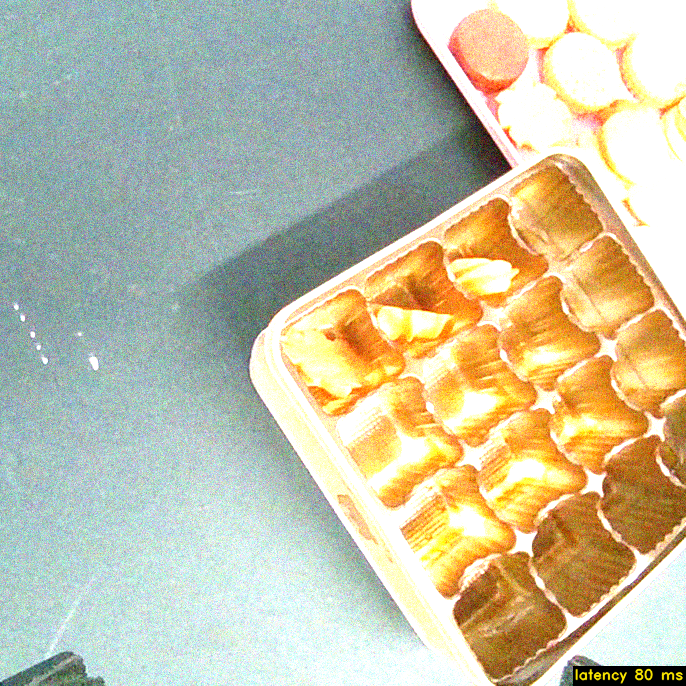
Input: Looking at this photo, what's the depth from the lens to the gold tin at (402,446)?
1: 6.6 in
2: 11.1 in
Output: 2
